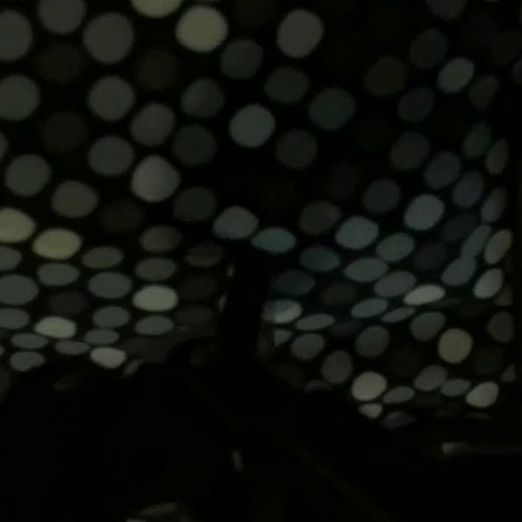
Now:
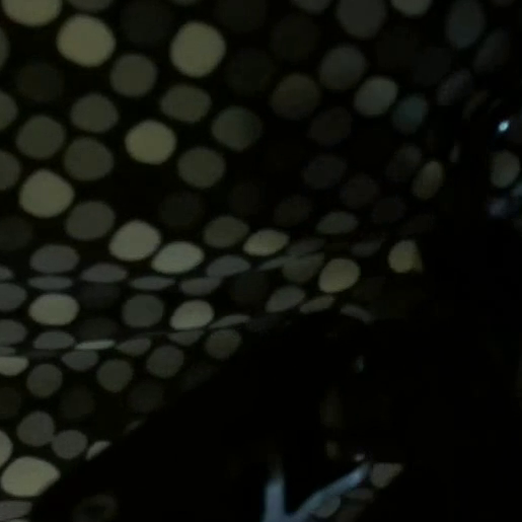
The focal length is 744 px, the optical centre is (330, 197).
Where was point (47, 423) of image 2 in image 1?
hidden
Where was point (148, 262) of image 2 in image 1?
[248, 237]
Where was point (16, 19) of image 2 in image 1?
[139, 14]
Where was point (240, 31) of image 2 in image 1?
[336, 20]
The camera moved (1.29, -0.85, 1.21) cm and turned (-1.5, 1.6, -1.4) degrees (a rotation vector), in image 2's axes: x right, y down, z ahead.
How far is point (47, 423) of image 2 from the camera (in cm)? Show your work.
Match in image 1: hidden, so can't triangulate
Depth by eye ≈ 16.7 cm
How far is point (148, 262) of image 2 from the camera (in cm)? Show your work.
Match in image 1: (248, 237)
Lens distortion: small
With the camera's turn undone = (248, 237) rotated by (1.5, -1.6, 1.4) degrees = (226, 215)
Parallax in x = 226 - 148 = 78 px
Pixels from centre = 226 - 330 = -104 px
Depth = (focal length · move right - pixels from centre · move ahead) / parallax = (744 · 1.29 - (-104) · 1.21) / 78 = (959.76 - (-125.84)) / 78 = 1085.6 / 78 = 13.9 cm
